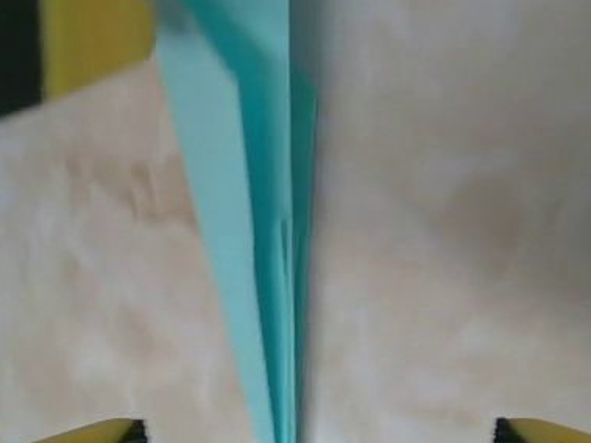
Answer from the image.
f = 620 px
how far the plane at (248, 148) from the spot at pixel (318, 178)
Report lengths in inches. No need to be exact.

1 in

Let me know the depth of the plane at (248, 148). Report lengths in inches. No need to be exact.

8 in

the depth at the spot at pixel (318, 178), in inches? No need to be exact.

7 in

If I'm looking through this camera, how far away is the spot at pixel (16, 354), in inches? No need to be exact.

10 in

Could you figure out which of the spot at pixel (270, 354) and the spot at pixel (481, 400) is farther away?

the spot at pixel (270, 354)

farther from camera: the spot at pixel (3, 138) than the spot at pixel (195, 214)?

yep

